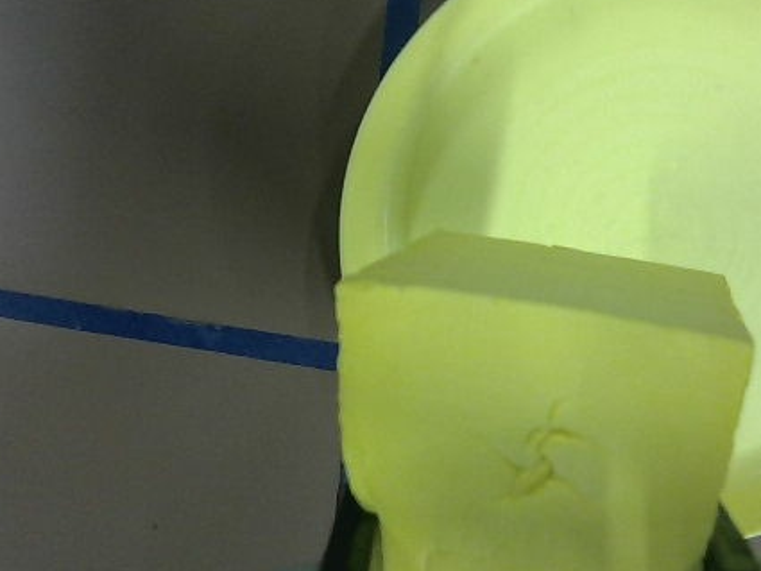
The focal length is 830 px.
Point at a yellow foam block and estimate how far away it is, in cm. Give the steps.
Position in the image: (541, 451)
Edges: (342, 440), (733, 440)
Size in the image = 733 − 342 = 391 px
True size ≈ 5.9 cm
Depth = focal length × true size / size in the image = 830 × 5.9 / 391 = 12.5 cm
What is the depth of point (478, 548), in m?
0.129
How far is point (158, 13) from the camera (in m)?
0.249
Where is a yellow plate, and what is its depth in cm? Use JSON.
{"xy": [745, 144], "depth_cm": 23.4}
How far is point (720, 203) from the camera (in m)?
0.238
